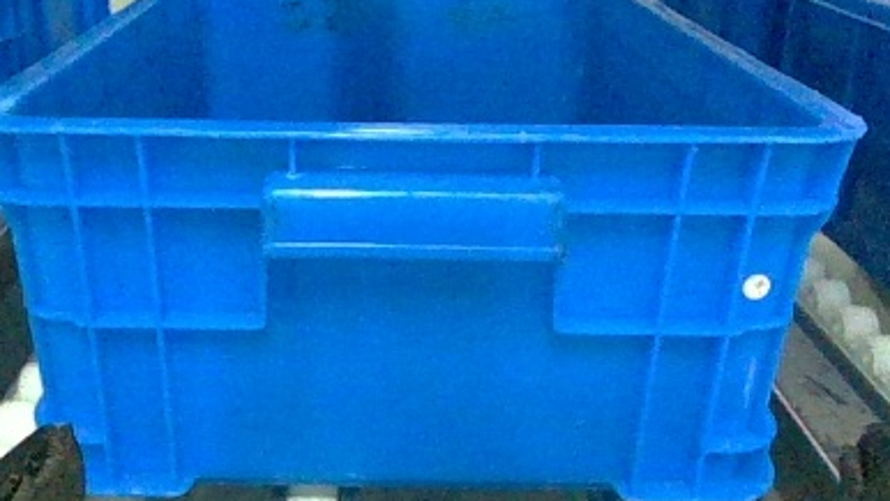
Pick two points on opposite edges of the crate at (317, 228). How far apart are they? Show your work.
Real span: about 29.2 cm
Edge pixels: (13, 224), (813, 235)
Span in the image = sqrt((813 - 13)^2 + (235 - 224)^2) = 800 px
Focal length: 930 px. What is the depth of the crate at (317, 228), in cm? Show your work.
Distance from the camera = focal length * real span / span in the image = 930 * 29.2 / 800 = 33.9 cm
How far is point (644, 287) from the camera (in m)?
0.344
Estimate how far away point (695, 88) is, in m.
0.479
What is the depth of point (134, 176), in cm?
32.5
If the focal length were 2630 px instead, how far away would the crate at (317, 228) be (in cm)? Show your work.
Distance from the camera = focal length * real span / span in the image = 2630 * 29.2 / 800 = 96.0 cm
